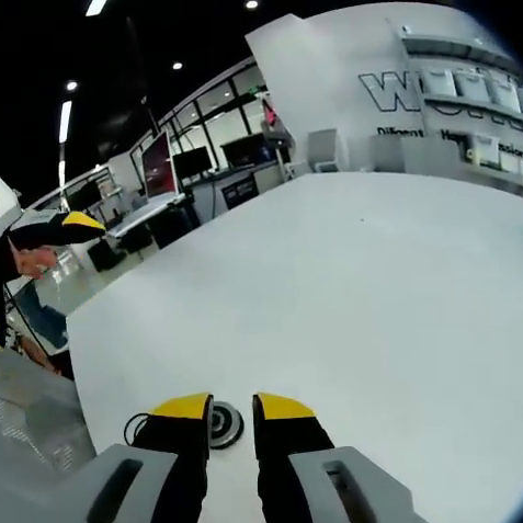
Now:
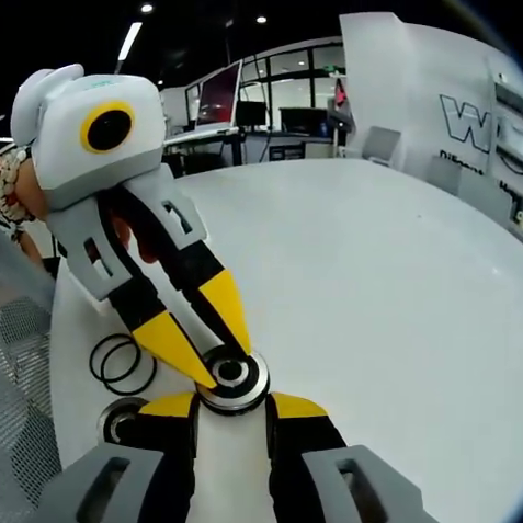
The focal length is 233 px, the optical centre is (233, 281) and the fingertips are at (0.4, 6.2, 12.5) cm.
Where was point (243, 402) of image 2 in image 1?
[227, 438]
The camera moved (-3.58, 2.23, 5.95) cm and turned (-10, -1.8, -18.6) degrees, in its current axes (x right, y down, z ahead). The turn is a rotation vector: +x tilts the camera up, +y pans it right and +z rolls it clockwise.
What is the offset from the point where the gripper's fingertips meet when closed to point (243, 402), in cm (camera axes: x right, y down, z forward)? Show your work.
Same point in image 1: (227, 438)
Lens distortion: too large to triangulate
Depth ≈ 10.8 cm
Right of the camera ≈ 0.5 cm
Down from the camera ≈ 6.2 cm
Offset = (right, down, depth) − fingertips = (0.5, 6.2, 10.8) − (0.4, 6.2, 12.5) = (0.1, 0.0, -1.7) cm
Between the fingers? yes
